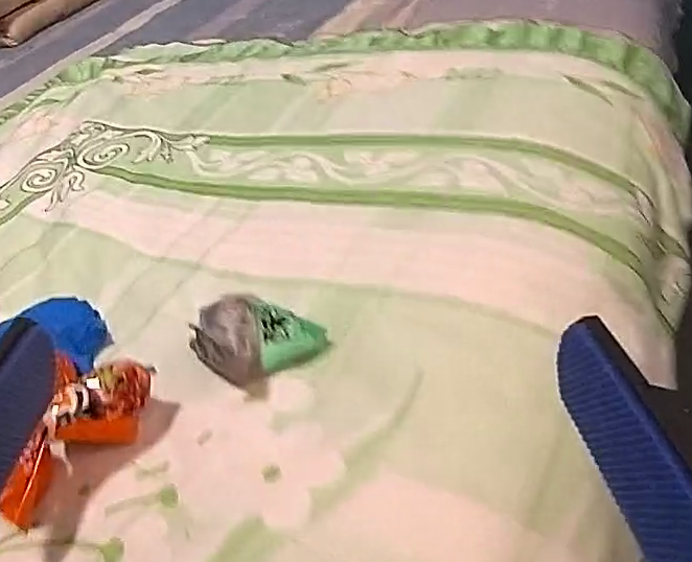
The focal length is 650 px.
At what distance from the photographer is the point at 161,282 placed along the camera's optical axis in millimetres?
500

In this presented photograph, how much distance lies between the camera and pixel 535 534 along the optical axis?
28.0cm

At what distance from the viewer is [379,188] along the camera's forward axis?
514 millimetres

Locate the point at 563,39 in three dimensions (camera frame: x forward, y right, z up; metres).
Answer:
(0.754, 0.287, 0.300)

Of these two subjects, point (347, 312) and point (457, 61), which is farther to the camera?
point (457, 61)

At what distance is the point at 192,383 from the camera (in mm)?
397

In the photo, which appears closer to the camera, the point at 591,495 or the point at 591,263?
the point at 591,495

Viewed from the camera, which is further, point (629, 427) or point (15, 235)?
point (15, 235)

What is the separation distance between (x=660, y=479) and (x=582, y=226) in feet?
1.229

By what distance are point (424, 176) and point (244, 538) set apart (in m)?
0.320

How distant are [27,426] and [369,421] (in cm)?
24.5

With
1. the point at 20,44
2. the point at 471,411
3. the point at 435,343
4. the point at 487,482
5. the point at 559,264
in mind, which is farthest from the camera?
the point at 20,44

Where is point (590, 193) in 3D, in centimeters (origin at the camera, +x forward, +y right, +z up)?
(46.1, 18.5, 6.0)

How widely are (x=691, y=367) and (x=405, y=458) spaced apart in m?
0.809

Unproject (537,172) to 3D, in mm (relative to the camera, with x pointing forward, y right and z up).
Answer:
(477, 149, 79)

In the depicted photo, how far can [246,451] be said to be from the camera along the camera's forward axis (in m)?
0.336

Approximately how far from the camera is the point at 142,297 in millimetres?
491

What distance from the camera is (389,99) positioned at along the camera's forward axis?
63.8 cm

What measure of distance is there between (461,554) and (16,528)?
23.9 centimetres

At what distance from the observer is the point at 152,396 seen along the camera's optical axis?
0.394 meters

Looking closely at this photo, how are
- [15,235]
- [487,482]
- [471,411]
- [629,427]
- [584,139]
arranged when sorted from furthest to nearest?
[15,235] → [584,139] → [471,411] → [487,482] → [629,427]

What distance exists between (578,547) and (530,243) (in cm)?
20.7

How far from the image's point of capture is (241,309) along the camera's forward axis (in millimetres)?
388
